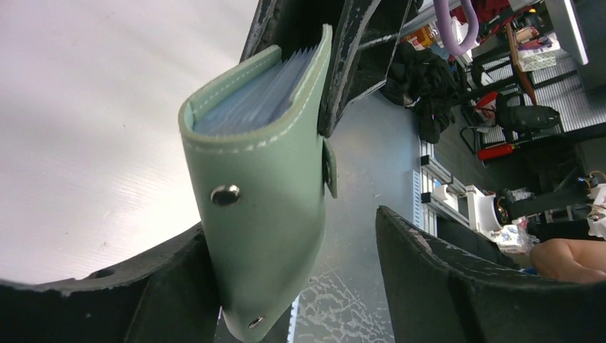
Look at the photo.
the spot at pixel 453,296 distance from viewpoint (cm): 6.7
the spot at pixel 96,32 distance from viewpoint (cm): 35.7
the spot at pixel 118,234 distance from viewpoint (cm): 32.6
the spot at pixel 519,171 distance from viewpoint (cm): 427.0
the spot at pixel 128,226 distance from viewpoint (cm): 33.4
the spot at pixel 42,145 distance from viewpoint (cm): 29.8
